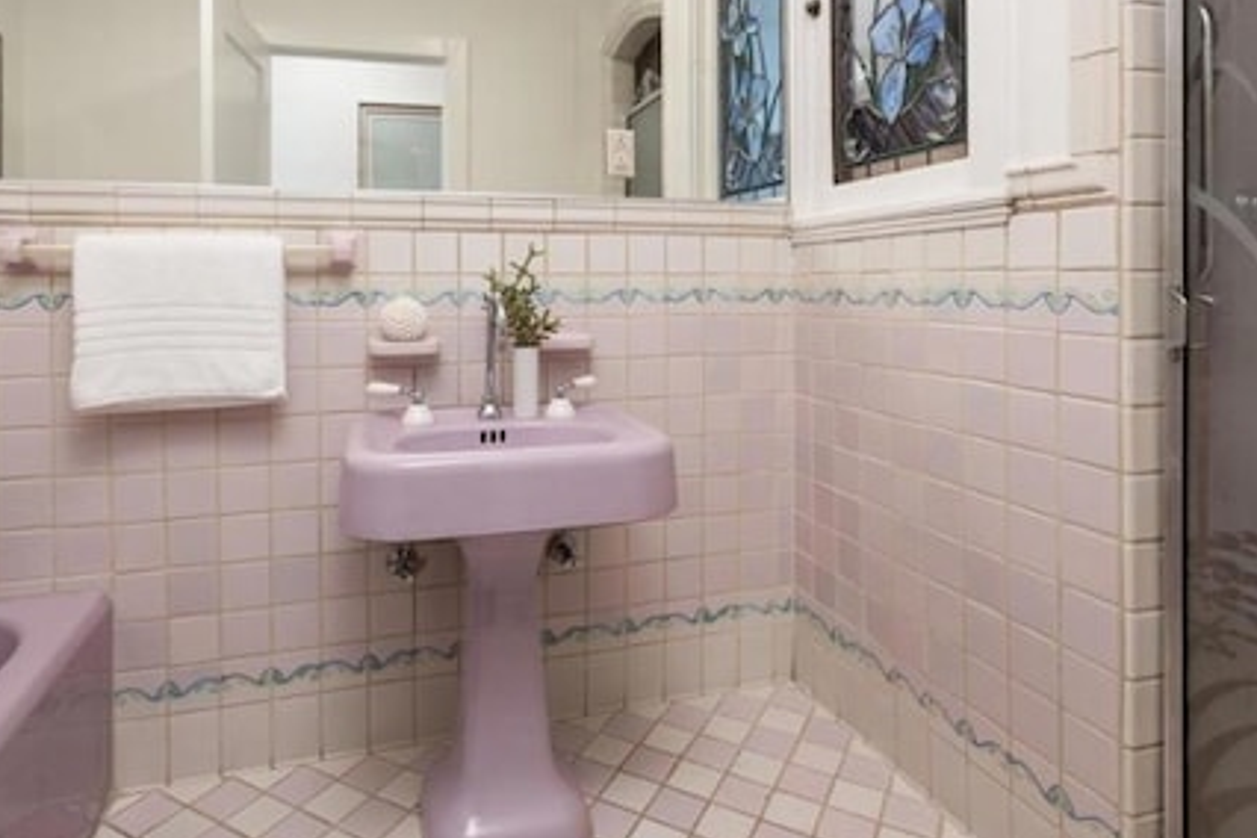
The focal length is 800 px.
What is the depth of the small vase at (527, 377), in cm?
160.5
